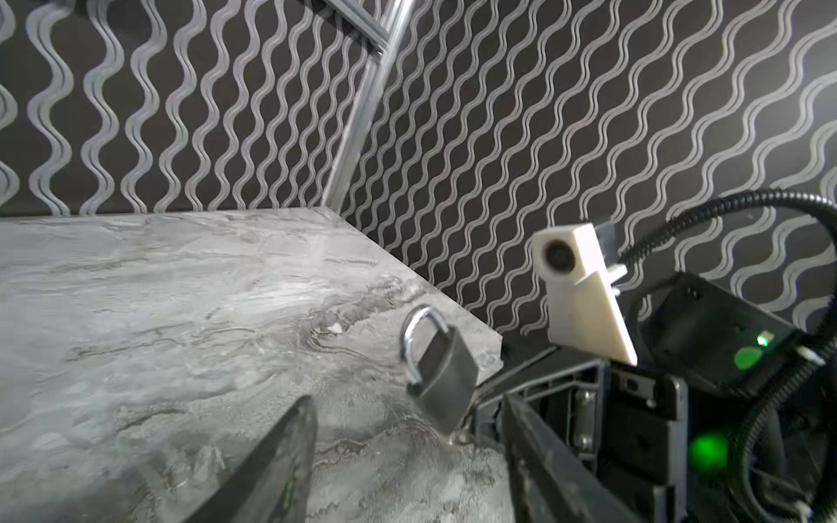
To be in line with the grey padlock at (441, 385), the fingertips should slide 1.3 cm right.
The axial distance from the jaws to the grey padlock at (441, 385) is 1.8 cm.
